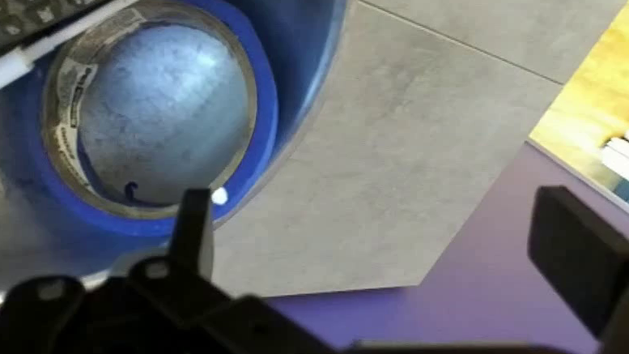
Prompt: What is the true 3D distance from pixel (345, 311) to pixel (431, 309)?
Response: 10.2 centimeters

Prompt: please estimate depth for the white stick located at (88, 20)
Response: 20.5 centimeters

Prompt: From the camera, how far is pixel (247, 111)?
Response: 23.3 centimeters

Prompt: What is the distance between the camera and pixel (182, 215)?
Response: 13.8 centimeters

